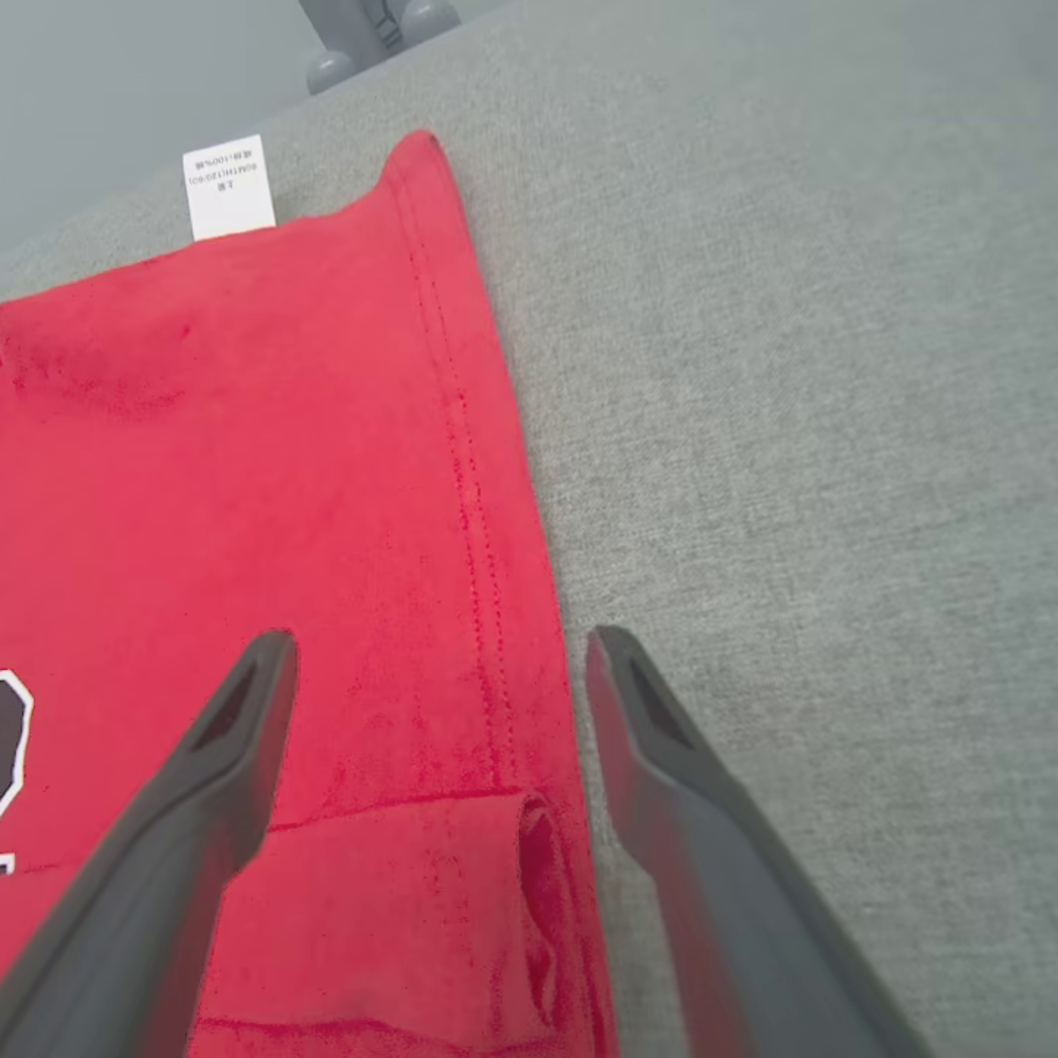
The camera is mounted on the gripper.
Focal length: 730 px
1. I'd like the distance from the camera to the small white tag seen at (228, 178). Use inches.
~8.6 inches
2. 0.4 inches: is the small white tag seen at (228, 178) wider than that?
yes
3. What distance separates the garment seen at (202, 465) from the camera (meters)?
~0.191 meters
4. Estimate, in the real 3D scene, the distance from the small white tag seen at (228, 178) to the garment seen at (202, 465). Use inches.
~3.8 inches
